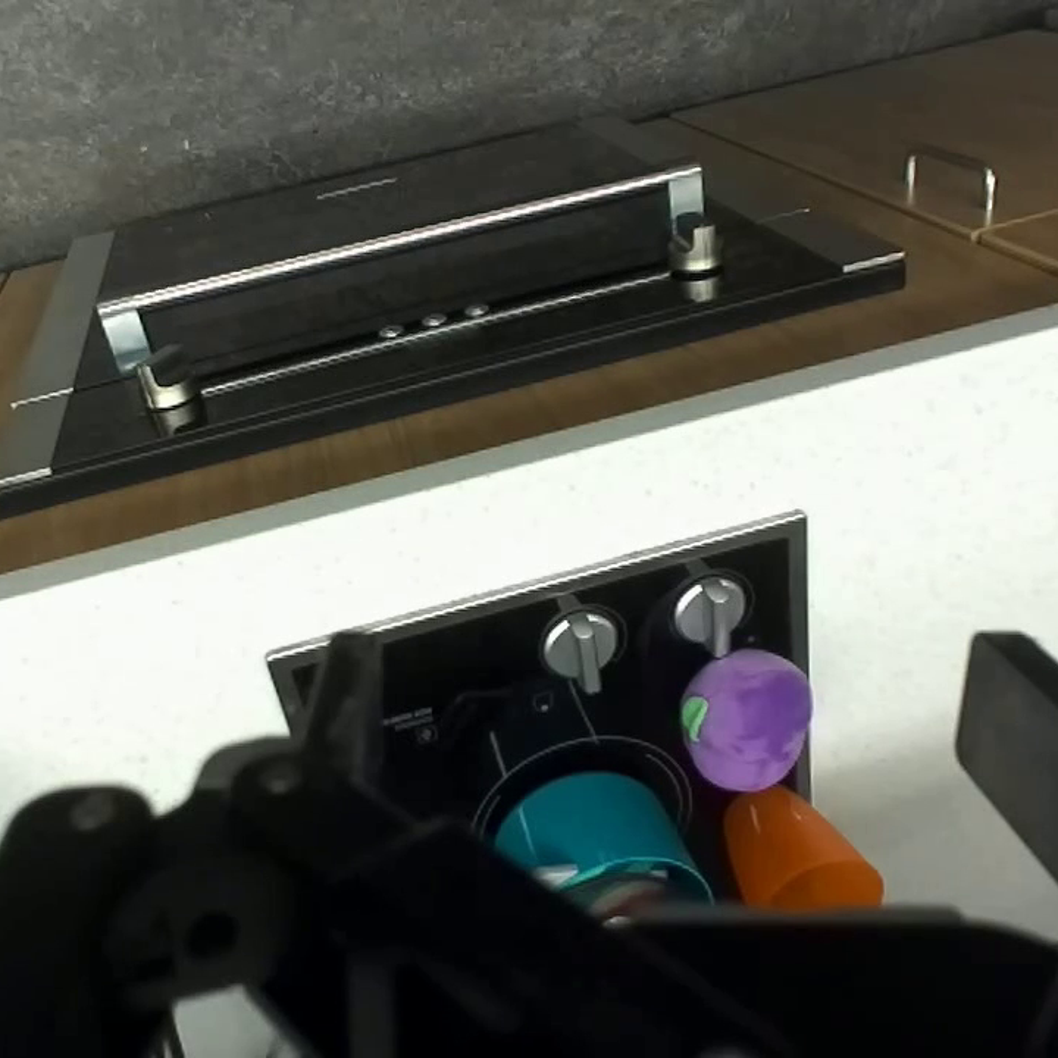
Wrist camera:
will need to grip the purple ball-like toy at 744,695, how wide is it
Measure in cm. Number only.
6.6
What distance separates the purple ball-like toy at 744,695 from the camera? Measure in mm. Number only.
565
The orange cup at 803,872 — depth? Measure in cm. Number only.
59.8
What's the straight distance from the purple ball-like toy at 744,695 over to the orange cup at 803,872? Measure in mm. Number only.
116
